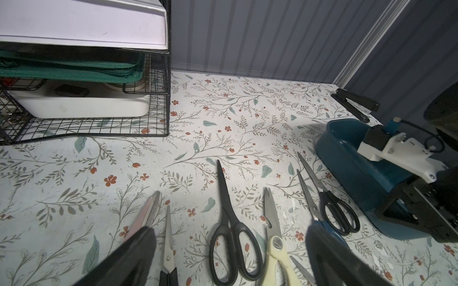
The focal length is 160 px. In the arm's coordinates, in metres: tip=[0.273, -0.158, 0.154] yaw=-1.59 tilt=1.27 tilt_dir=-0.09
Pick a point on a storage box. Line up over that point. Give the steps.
Storage box: pixel (352, 170)
Spot straight below the gripper: (204, 275)
Offset right in the image ~ 0.267 m
Offset up in the image ~ 0.153 m
Image right, in the arm's axes = (cos(yaw), sin(yaw)) = (cos(-1.59), sin(-1.59)) = (-0.019, -1.000)
Image up, in the arm's axes = (-sin(yaw), cos(yaw)) = (1.000, -0.019)
Move = offset right * image right + offset up * image up = 0.267 * (-0.019, -1.000) + 0.153 * (1.000, -0.019) = (0.148, -0.270) m
Goal = tip + move = (0.273, -0.158) + (0.148, -0.270) = (0.421, -0.428) m
Length of the move = sqrt(0.148**2 + (-0.270)**2) = 0.308 m
Lined up before the move (within 0.02 m)? 0.308 >= 0.02, so no
